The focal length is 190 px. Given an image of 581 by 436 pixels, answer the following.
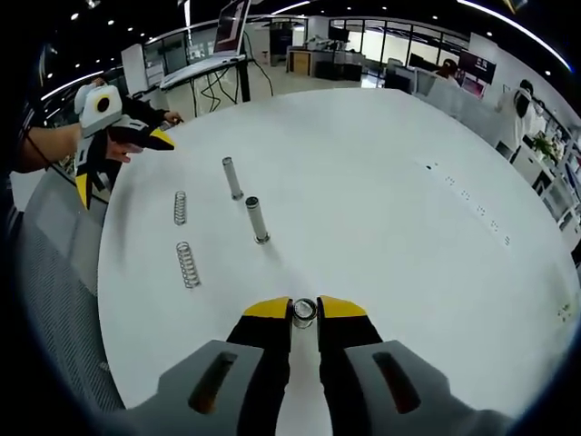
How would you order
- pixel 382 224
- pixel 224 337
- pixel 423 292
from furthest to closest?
1. pixel 382 224
2. pixel 423 292
3. pixel 224 337

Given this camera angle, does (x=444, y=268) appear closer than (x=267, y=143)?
Yes

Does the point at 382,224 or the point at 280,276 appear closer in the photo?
the point at 280,276

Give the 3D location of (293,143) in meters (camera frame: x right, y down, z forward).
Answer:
(-0.007, -0.126, 0.328)

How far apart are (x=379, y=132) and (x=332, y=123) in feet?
0.349

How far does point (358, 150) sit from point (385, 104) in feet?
1.288

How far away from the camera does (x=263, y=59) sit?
13.285ft

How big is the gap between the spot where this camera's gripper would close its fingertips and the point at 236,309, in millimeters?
70

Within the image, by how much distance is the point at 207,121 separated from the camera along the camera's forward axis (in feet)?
1.405

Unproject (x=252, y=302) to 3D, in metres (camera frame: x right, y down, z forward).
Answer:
(-0.041, 0.080, 0.158)

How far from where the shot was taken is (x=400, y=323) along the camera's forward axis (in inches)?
5.47

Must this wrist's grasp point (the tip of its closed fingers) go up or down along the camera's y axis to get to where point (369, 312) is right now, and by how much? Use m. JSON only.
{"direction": "down", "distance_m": 0.026}

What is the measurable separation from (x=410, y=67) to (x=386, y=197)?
5051 mm

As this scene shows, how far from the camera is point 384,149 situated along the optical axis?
1.068 feet

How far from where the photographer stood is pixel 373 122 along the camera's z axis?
412 mm

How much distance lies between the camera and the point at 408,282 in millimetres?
165

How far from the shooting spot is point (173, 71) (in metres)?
0.412

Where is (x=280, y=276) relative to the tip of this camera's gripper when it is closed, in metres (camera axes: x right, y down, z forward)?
(-0.020, -0.003, 0.050)

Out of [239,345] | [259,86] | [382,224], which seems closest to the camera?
[239,345]

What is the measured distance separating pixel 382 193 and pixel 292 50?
532.2 centimetres

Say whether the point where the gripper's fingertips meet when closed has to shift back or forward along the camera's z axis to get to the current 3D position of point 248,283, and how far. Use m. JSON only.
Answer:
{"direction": "forward", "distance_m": 0.044}

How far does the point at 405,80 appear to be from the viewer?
114.01 inches

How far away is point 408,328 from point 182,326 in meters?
0.212

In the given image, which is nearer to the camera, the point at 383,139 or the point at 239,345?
the point at 239,345

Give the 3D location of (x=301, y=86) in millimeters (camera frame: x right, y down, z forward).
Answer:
(81, -2519, 3188)

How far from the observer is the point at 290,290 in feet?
0.546

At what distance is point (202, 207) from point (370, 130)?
36.8cm
